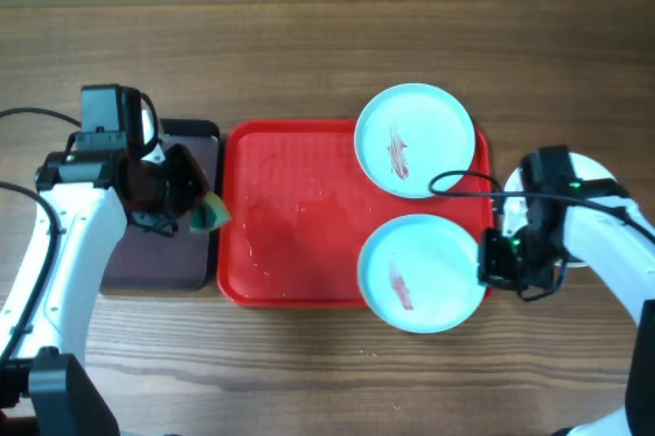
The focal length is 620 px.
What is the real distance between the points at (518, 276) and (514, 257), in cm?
3.2
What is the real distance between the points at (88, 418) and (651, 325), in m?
0.405
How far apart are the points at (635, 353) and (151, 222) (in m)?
0.538
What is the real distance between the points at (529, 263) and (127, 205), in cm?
46.3
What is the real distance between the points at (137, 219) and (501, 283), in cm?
45.9
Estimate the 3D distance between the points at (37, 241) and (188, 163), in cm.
25.8
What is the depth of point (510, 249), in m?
0.777
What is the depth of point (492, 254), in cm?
79.4
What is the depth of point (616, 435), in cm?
57.6
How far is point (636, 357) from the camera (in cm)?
47.9
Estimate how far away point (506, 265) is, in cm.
78.9
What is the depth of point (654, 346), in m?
0.450
